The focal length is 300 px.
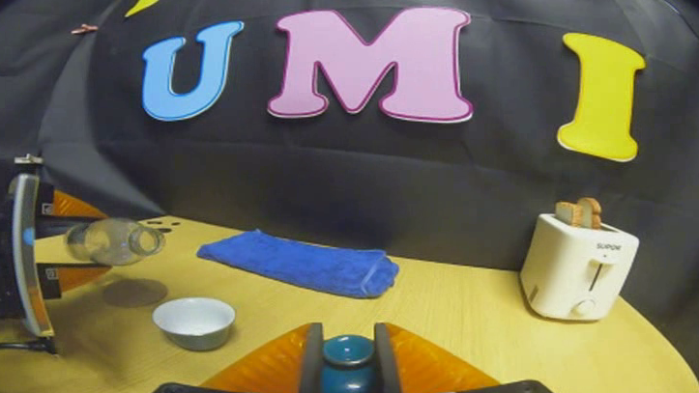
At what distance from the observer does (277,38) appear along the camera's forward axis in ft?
1.601

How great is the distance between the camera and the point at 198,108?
581 millimetres

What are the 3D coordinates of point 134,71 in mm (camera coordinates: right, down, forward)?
(-642, -470, 598)

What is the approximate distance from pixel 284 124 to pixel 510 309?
0.535 meters

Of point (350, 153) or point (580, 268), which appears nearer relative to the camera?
point (580, 268)

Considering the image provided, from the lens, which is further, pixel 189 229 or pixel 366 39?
pixel 189 229

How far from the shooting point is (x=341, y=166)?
542 mm

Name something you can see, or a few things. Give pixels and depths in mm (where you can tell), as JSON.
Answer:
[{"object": "bottle", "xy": [115, 240]}, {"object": "white toaster", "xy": [576, 266], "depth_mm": 273}, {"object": "folded blue cloth", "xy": [302, 262], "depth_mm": 487}, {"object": "wooden table", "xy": [460, 325], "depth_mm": 309}, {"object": "teacup", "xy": [193, 321], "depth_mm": 263}, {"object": "round teal lid", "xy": [347, 373], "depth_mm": 102}]

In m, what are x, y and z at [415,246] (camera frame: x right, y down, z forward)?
(0.128, 0.108, 0.551)

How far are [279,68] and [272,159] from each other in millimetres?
218

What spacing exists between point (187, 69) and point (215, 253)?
0.514m

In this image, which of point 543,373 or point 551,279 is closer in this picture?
point 543,373

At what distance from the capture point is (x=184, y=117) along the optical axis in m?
0.601

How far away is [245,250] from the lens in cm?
51.9

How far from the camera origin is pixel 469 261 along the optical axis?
0.521 meters

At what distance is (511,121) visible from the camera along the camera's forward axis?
0.419 metres

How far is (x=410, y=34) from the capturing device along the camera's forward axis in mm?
422

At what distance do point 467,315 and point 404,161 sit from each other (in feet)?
0.993
